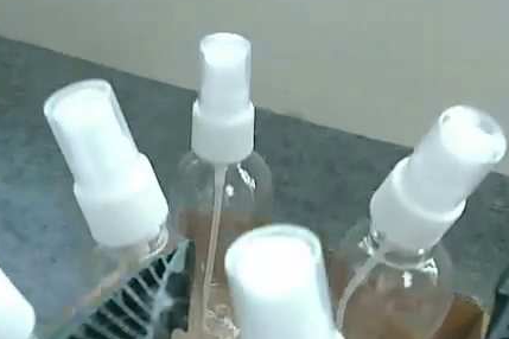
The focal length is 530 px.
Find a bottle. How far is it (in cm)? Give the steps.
Pixel: (390, 269)
Edge pixels: (337, 246), (454, 281)
Apparent span = √((454 − 337)² + (281 − 246)²) = 122 px
True span ≈ 4.0 cm
Depth = focal length × true span ÷ apparent span = 530 × 4.0 ÷ 122 = 17.4 cm
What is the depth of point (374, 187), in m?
0.349
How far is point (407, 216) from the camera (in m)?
0.151
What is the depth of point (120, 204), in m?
0.144
